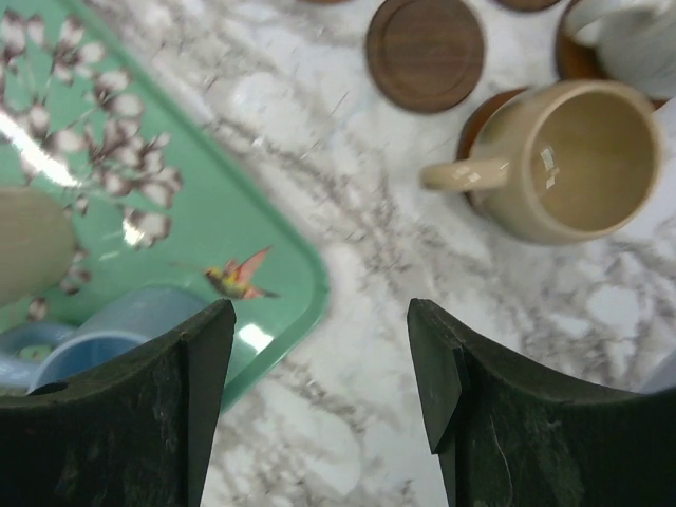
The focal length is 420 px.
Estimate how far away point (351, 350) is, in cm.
33.4
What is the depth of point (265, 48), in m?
0.295
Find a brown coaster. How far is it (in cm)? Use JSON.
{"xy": [424, 42], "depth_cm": 30.1}
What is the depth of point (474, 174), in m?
0.239
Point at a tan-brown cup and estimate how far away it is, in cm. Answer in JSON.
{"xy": [562, 166], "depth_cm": 30.1}
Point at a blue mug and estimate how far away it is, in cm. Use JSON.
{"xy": [146, 312], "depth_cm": 26.1}
